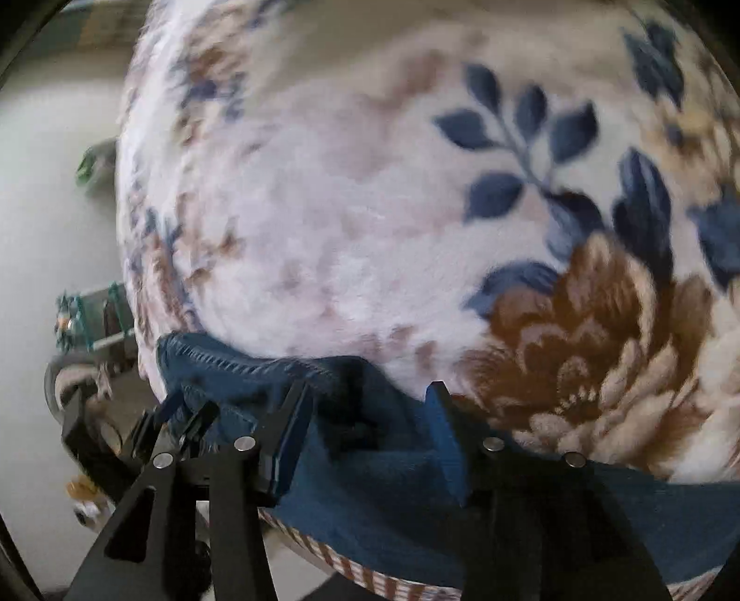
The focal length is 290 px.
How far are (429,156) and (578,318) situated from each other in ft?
0.319

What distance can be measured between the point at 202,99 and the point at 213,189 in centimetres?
10.4

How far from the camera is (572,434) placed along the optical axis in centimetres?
10.9

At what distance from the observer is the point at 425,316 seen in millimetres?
141

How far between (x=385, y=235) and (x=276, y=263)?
8.6cm

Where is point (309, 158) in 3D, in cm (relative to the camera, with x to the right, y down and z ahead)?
(-3.5, -8.4, 15.1)

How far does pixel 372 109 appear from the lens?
0.403 ft

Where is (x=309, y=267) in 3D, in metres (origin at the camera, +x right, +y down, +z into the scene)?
(-0.037, -0.020, 0.173)

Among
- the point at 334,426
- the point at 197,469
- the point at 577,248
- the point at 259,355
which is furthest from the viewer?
the point at 259,355

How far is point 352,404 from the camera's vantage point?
0.166m

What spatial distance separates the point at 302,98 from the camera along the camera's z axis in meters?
0.141

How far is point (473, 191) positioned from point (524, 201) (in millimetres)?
23

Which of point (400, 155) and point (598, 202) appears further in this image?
point (400, 155)

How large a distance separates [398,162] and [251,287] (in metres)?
0.146

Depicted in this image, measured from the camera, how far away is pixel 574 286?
9.9 centimetres

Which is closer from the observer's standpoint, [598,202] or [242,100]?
[598,202]

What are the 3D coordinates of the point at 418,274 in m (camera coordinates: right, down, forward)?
(0.023, -0.013, 0.137)

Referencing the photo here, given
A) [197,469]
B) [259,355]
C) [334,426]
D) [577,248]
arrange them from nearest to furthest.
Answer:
[197,469] < [577,248] < [334,426] < [259,355]

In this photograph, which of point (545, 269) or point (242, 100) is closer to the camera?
point (545, 269)

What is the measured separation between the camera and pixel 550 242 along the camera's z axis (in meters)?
0.100

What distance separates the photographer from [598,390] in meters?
0.099

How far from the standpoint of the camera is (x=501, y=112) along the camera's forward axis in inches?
3.69

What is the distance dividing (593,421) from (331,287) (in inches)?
6.47
